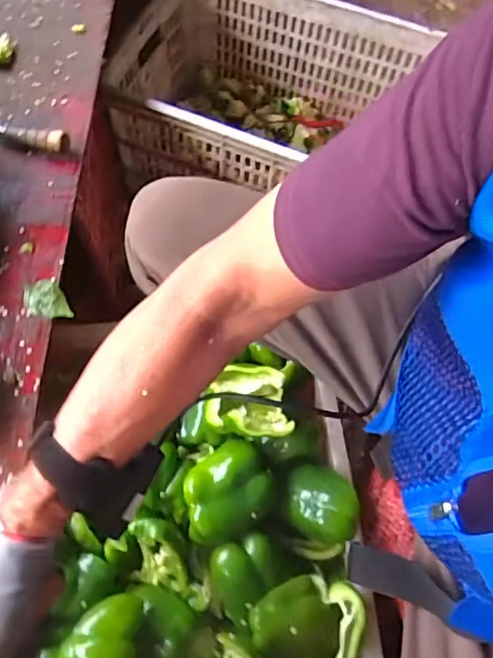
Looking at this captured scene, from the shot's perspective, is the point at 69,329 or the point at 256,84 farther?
the point at 256,84

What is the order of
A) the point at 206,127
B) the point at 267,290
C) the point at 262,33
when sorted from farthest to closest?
the point at 262,33
the point at 206,127
the point at 267,290

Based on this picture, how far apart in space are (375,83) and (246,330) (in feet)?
2.525

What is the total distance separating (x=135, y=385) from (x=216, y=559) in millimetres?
255

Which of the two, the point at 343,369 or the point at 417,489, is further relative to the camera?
the point at 343,369

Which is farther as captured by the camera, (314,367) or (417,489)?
(314,367)

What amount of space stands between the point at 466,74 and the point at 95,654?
493 mm

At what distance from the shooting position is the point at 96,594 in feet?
1.606

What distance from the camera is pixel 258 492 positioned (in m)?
0.526

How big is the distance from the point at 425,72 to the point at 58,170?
1.672 feet

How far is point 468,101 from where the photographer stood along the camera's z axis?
218 millimetres

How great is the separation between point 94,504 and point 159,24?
2.673ft

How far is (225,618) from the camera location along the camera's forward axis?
1.705 feet

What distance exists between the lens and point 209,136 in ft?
2.477

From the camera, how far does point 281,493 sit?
55.0 centimetres

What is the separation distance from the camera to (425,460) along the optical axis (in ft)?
1.110

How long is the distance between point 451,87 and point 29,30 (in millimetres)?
701

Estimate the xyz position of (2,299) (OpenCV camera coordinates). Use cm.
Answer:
(-25.7, -3.2, 55.2)

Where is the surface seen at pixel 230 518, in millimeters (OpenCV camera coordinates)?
(-16, 176, 518)

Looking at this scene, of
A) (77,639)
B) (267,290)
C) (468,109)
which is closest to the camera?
(468,109)

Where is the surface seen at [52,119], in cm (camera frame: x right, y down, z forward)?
(-25.0, -27.0, 65.6)

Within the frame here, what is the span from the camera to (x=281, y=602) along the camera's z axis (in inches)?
19.75

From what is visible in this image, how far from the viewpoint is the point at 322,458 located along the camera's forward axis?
57.2 cm
